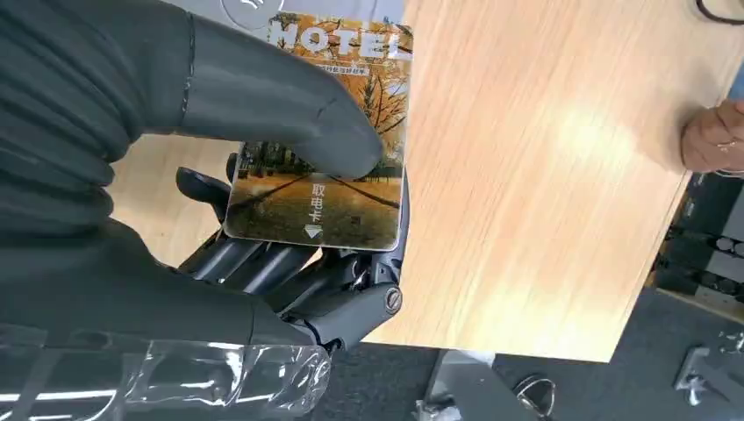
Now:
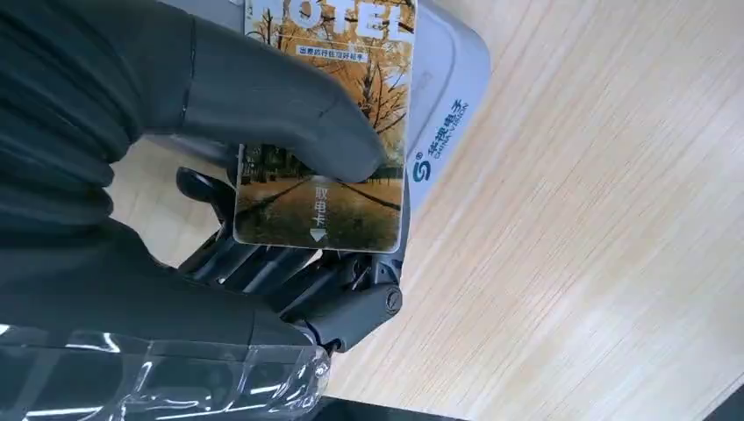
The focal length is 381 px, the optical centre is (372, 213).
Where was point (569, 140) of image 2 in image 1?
[468, 66]
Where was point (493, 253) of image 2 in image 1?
[435, 169]
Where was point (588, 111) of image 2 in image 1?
[476, 42]
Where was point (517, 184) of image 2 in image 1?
[439, 105]
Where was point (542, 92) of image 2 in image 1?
[441, 27]
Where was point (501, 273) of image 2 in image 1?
[445, 187]
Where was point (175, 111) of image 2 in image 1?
on the gripper
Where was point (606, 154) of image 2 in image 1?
[497, 77]
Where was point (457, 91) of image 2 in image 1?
[383, 11]
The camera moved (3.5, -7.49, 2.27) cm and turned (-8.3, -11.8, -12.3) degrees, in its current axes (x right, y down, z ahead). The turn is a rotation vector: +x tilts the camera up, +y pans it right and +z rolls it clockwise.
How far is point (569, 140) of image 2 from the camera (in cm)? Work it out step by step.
Match in image 1: (468, 66)
Lens distortion: small
With the camera's turn undone = (468, 66) rotated by (8.3, 11.8, 12.3) degrees = (609, 19)
Disparity in y = 19 − 140 = -121 px
Pixels from centre = 19 − 213 = -194 px
Depth = (focal length × move down − pixels from centre × move ahead) / disparity = (381 × (-7.49) − (-194) × 2.27) / (-121) = (-2853.69 − (-440.38)) / (-121) = -2413.31 / (-121) = 19.9 cm
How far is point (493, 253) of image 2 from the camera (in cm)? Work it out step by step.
Match in image 1: (435, 169)
Lens distortion: small
With the camera's turn undone = (435, 169) rotated by (8.3, 11.8, 12.3) degrees = (537, 132)
Disparity in y = 132 − 253 = -121 px
Pixels from centre = 132 − 213 = -81 px
Depth = (focal length × move down − pixels from centre × move ahead) / disparity = (381 × (-7.49) − (-81) × 2.27) / (-121) = (-2853.69 − (-183.87)) / (-121) = -2669.82 / (-121) = 22.1 cm
